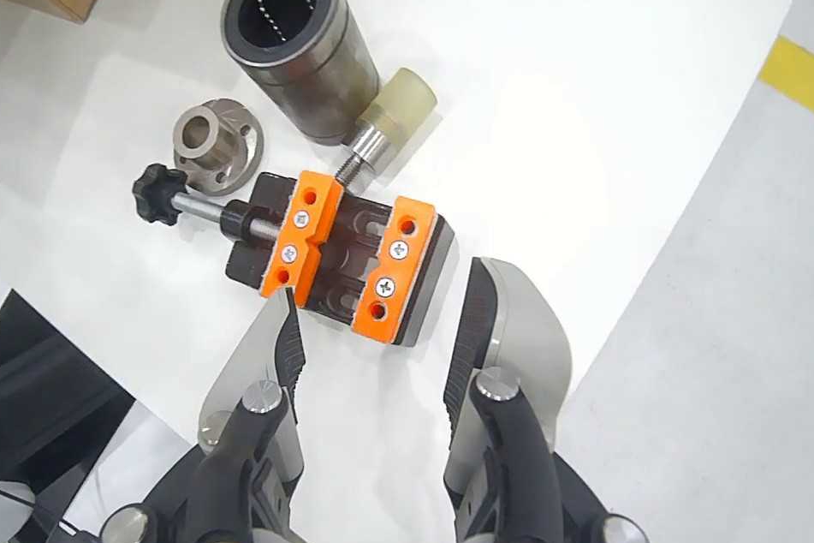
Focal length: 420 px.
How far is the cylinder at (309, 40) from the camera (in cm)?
16.8
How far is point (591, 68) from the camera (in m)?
0.198
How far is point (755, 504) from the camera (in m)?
0.629
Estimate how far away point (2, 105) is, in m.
0.302
